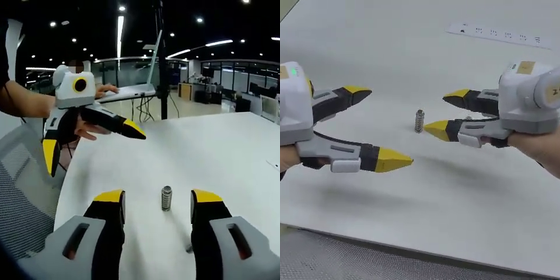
Q1. is the spring located at column 166, row 198 closer than 400 mm to the camera
(yes/no)
A1. yes

Q2. Depth of pixel column 178, row 220 from the viewer? A rough figure will do.
A2. 163 mm

Q3. Where along the depth axis is pixel column 139, row 124, counting from the camera? A rough figure will do.
A3. 565 mm

Q4. From where this photo was taken, how far away is pixel column 251, row 164? A rough figure will do.
A4. 239 mm

Q5. What's the camera depth reading for pixel column 157, row 134? A rough figure will do.
A5. 458 mm

